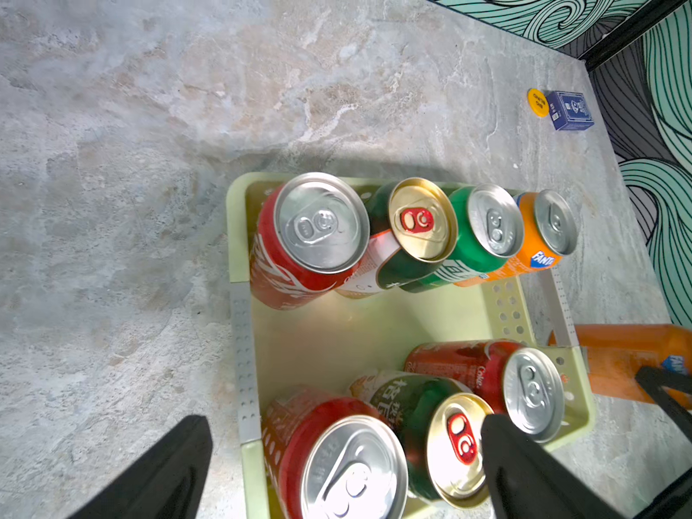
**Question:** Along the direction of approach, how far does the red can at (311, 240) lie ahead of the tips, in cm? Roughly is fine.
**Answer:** 8 cm

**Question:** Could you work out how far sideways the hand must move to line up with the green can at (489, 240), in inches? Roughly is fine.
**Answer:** right by 4 in

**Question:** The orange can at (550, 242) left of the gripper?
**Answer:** no

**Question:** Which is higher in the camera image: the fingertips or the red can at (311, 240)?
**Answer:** the red can at (311, 240)

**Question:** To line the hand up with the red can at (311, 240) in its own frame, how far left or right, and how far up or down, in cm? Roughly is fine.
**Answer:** left by 2 cm / up by 3 cm

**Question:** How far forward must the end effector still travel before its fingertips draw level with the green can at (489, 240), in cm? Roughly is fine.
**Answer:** 13 cm

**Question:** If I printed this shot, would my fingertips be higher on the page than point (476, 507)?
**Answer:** yes

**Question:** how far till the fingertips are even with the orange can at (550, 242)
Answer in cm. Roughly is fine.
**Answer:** 15 cm

